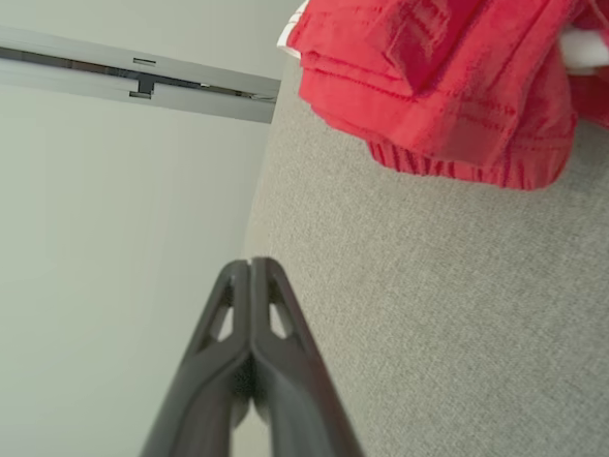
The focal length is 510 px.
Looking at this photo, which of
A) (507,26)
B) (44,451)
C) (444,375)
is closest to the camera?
(507,26)

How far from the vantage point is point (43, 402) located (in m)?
1.054

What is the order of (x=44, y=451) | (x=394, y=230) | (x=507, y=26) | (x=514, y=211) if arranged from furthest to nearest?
(x=44, y=451), (x=394, y=230), (x=514, y=211), (x=507, y=26)

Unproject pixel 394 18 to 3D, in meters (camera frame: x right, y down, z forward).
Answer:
(0.023, -0.056, 0.140)

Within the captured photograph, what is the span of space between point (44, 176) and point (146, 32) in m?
0.302

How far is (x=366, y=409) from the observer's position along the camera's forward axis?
267 mm

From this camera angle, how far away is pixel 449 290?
22.2 centimetres

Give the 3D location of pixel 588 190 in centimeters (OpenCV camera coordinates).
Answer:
(8.8, -1.2, 17.2)

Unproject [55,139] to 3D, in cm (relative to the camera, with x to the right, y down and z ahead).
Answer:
(-41.7, -15.1, 80.7)

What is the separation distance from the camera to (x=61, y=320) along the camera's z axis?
3.187 ft

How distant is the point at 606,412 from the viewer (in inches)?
6.51

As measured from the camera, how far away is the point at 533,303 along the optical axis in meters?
0.187

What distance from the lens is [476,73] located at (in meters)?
0.140

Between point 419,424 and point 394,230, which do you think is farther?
point 394,230

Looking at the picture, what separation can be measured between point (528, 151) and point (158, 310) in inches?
37.48

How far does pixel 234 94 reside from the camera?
0.856 m

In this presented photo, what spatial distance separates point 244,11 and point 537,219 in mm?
711

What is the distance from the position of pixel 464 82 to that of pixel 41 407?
1.195 m

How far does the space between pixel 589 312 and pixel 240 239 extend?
0.838m

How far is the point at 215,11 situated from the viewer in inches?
30.66

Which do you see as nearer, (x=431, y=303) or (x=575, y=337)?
(x=575, y=337)

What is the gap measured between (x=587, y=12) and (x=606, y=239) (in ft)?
0.220

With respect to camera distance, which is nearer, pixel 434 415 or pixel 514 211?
pixel 514 211
